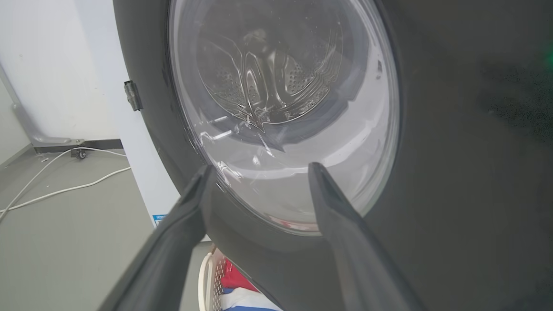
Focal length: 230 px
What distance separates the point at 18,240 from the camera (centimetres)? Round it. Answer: It's 66 centimetres away.
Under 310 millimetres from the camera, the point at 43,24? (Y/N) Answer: N
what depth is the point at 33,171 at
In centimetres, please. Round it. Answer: Roughly 94 centimetres from the viewpoint.
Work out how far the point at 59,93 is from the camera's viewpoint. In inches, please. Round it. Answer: About 36 inches.
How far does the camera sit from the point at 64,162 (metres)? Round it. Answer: It's 1.00 metres away.
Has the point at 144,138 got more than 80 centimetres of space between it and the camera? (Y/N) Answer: N
